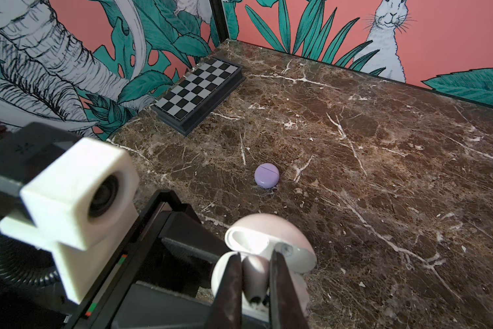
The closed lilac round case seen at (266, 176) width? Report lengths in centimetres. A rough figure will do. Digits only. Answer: 5
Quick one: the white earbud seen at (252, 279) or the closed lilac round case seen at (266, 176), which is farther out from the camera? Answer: closed lilac round case
